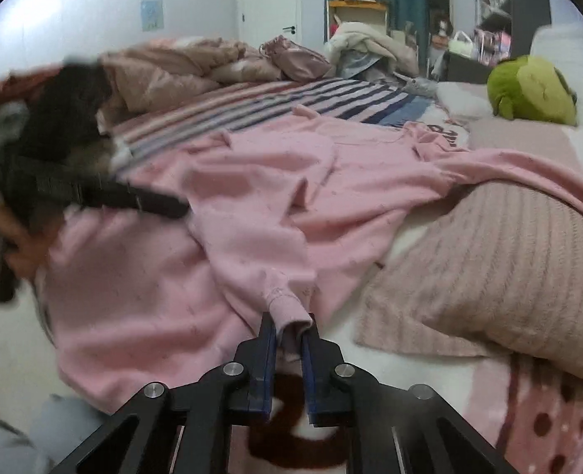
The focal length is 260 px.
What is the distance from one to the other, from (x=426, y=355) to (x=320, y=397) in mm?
99

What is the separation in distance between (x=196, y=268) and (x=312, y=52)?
117.5 centimetres

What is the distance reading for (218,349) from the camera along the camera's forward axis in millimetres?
126

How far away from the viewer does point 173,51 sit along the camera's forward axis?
0.671 m

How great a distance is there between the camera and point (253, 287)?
0.136 meters

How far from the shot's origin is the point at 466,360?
0.388 feet

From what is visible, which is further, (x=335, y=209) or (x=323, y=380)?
(x=335, y=209)

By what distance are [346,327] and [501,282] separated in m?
0.106

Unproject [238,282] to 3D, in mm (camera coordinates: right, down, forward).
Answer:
(-30, 26, 142)

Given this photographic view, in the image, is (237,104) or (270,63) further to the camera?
(270,63)

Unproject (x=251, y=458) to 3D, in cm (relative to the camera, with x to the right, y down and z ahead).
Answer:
(-1.9, 11.0, 9.1)

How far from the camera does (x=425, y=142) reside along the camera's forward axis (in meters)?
0.326

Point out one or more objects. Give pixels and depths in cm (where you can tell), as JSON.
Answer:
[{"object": "beige ribbed pillow", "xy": [510, 265]}, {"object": "sleeve cuff", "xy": [288, 303], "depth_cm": 11.2}]

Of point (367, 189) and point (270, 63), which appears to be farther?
point (270, 63)

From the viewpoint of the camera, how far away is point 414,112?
2.034 ft

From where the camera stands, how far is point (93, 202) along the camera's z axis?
0.371ft

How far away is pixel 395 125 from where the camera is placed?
0.486 metres

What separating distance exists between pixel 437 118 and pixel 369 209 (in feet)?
1.966
